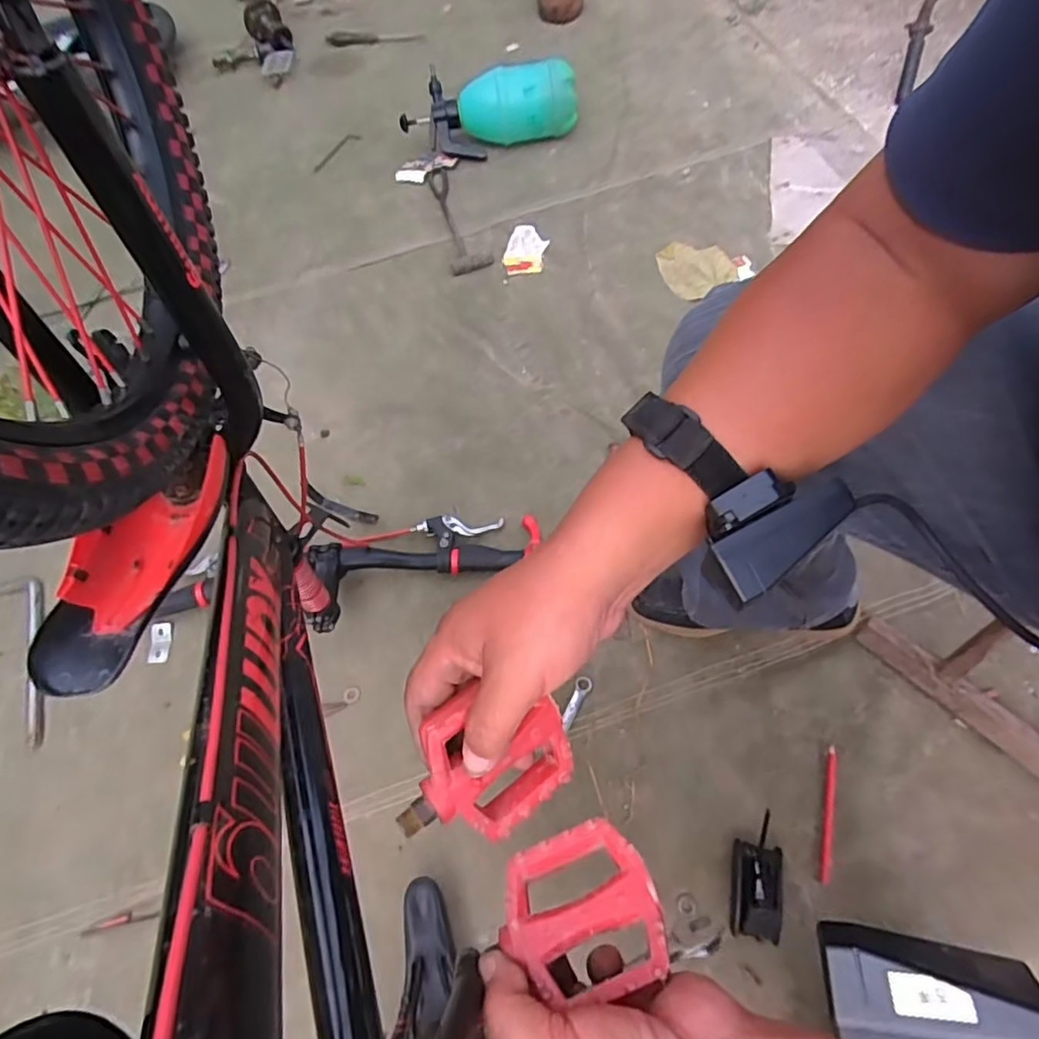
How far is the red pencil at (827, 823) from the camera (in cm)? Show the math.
Edges: (832, 745), (824, 885)
True size across the line of sight ≈ 15.0 cm
Size in pixels = sqrt((832 - 824)^2 + (885 - 745)^2) = 140 px
Focal length ≈ 600 px
Distance = focal length * true size / size in pixels = 600 * 15.0 / 140 = 64.3 cm
